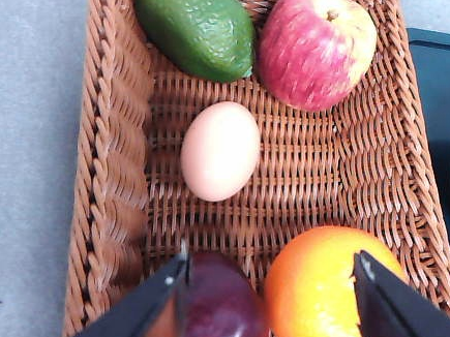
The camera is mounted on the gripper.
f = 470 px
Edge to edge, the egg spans 44 mm.
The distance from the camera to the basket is 322 mm.
